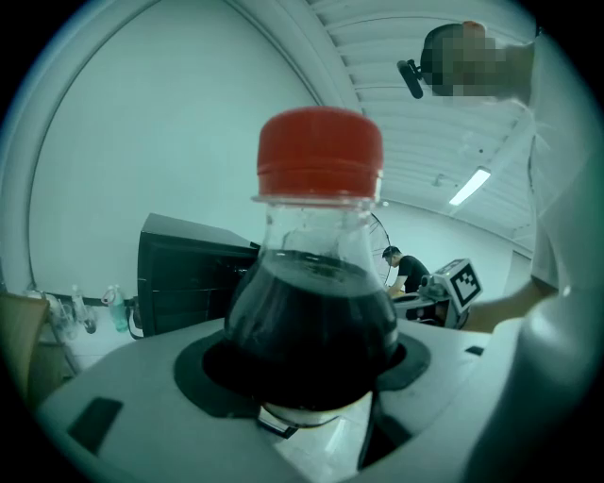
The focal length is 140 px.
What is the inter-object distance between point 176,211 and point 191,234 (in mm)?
505

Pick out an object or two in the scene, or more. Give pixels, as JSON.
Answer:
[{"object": "ribbed red cap", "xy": [320, 151]}]

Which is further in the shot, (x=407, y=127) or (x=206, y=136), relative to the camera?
(x=407, y=127)

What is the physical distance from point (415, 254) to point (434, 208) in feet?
3.89

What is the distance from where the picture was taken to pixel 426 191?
7.708 ft

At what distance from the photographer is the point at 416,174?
2102 mm

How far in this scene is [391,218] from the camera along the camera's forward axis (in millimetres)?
3124

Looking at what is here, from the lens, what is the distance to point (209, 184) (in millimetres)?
747

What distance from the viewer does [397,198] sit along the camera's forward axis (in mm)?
3048

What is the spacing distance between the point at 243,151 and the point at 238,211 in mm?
430

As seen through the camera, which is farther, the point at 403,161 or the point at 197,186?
the point at 403,161

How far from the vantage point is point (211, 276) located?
0.44 metres

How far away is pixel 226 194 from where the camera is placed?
2.822ft

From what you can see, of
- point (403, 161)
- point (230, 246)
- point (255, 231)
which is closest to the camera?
point (230, 246)

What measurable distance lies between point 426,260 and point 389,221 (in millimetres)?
1249

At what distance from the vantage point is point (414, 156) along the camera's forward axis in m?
1.73

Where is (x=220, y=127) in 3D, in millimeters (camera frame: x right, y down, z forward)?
(-508, -698, 663)

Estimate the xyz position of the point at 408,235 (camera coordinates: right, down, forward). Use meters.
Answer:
(2.421, -0.137, 2.855)
